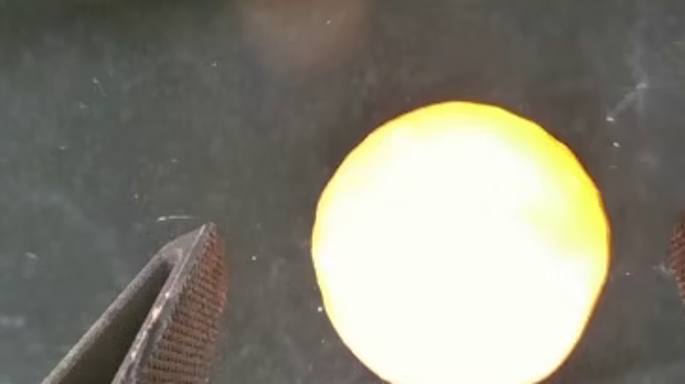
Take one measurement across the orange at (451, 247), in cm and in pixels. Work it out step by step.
True span ~ 6.9 cm
Edges: (322, 192), (592, 308)
Span in pixels = sqrt((592 - 322)**2 + (308 - 192)**2) = 294 px
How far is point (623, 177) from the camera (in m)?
0.179
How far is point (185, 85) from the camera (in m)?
0.166
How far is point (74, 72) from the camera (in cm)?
16.4
